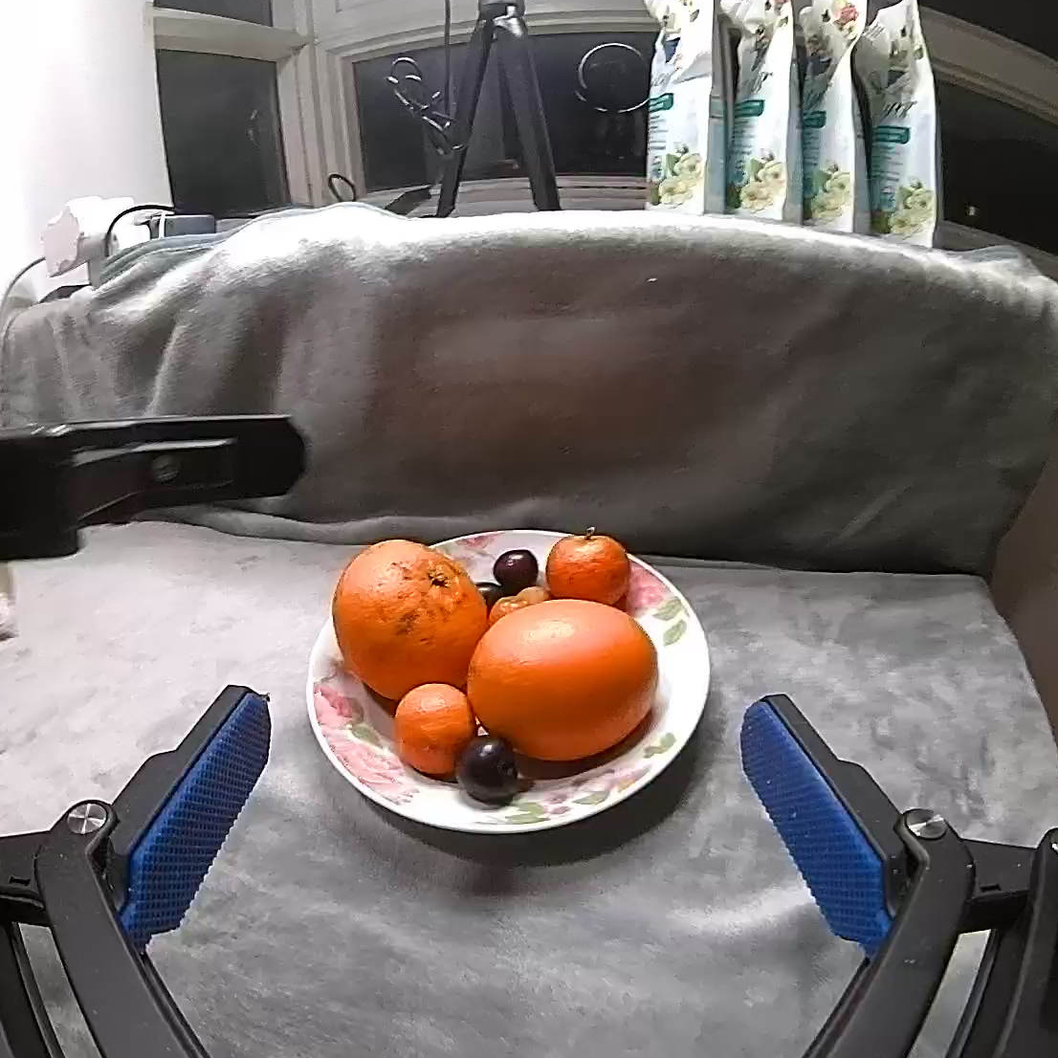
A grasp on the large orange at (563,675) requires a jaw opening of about 2.8 inches.
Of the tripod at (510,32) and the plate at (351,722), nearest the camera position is the plate.
